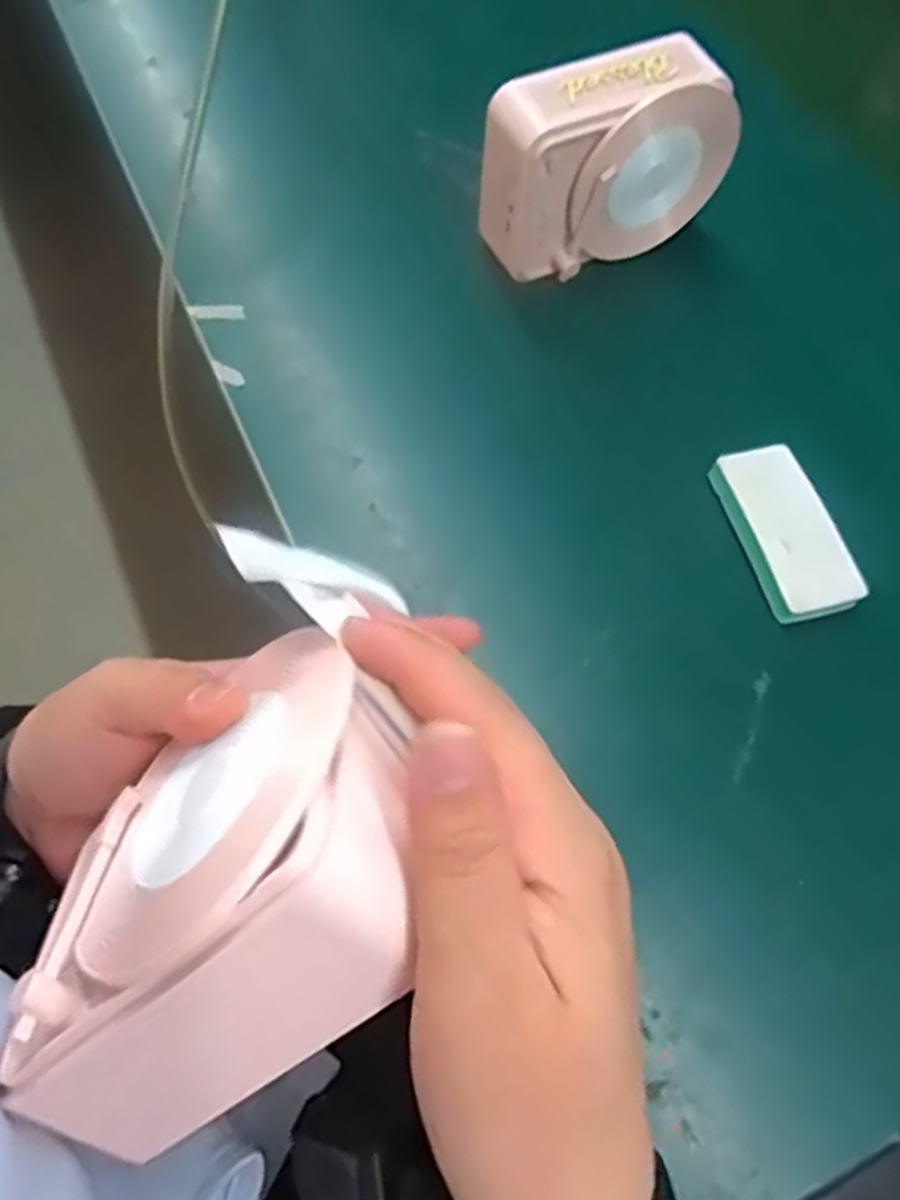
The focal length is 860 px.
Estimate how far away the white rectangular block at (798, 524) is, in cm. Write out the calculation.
Edges: (744, 451), (827, 616)
Real size ~ 9.1 cm
Size in the image = sqrt((827 - 744)**2 + (616 - 451)**2) = 185 px
Distance = focal length * real size / size in the image = 860 * 9.1 / 185 = 42.3 cm
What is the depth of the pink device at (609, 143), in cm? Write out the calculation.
Edges: (479, 197), (741, 122)
Real size ~ 15.2 cm
Size in the image = sqrt((741 - 479)**2 + (197 - 122)**2) = 273 px
Distance = focal length * real size / size in the image = 860 * 15.2 / 273 = 47.9 cm
